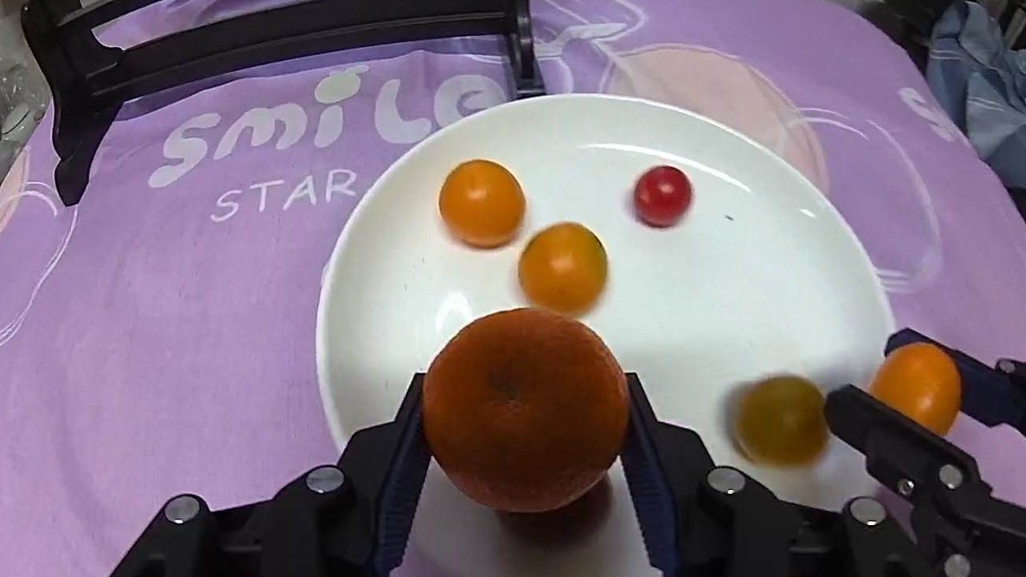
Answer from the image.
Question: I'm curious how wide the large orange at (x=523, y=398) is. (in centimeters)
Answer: 4.3

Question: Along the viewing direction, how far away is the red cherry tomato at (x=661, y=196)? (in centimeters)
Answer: 22.8

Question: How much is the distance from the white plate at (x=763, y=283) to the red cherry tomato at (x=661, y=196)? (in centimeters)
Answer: 7.1

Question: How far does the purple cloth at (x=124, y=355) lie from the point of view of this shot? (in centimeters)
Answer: 18.4

